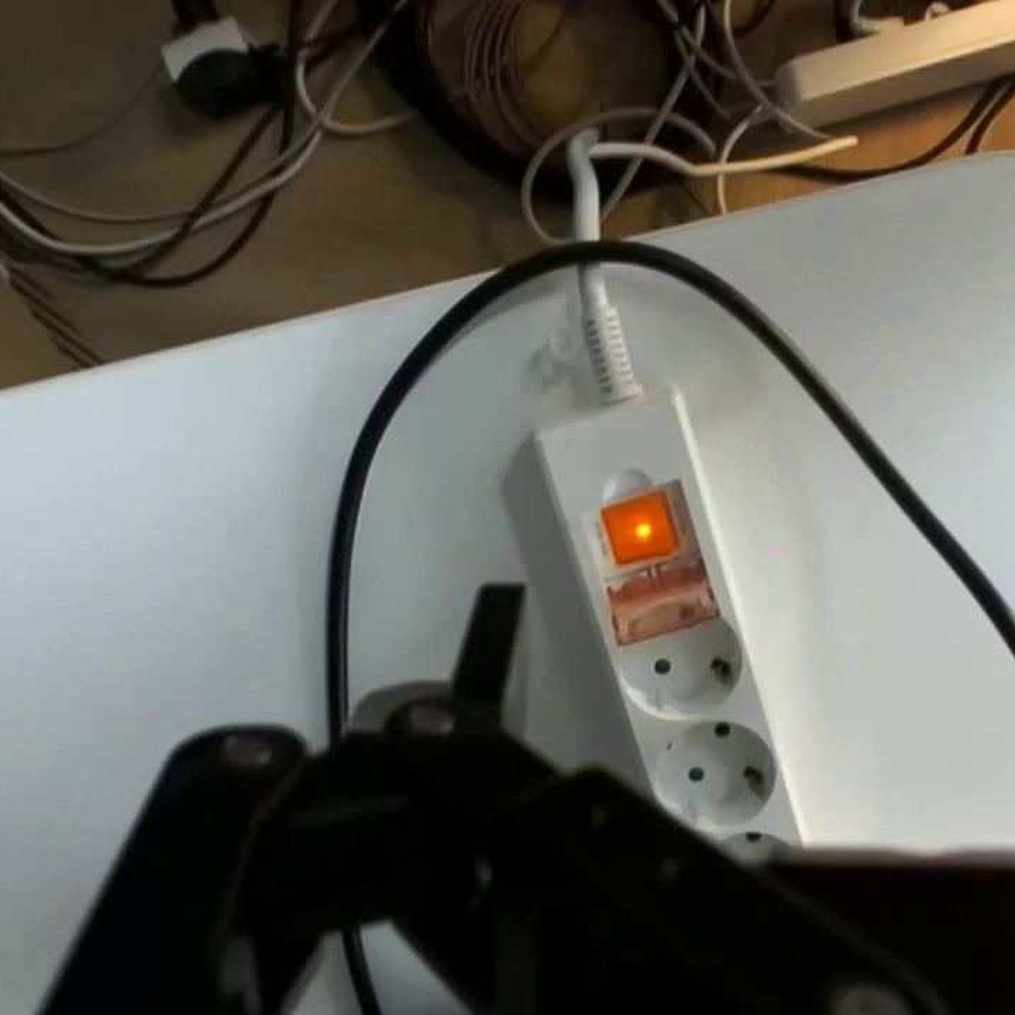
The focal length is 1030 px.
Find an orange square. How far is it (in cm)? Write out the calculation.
Location: (639, 519)
Endpoints: (607, 539), (672, 520)
Apparent size = √((672 - 607)² + (539 - 520)²) = 68 px
True size ≈ 2.1 cm
Depth = focal length × true size / apparent size = 1030 × 2.1 / 68 = 31.8 cm
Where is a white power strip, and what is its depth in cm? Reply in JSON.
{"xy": [926, 58], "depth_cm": 95.5}
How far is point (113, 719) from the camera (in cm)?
37.4
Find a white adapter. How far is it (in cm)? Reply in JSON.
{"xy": [644, 660], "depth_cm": 34.0}
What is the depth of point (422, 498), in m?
0.360
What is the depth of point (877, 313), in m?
0.351
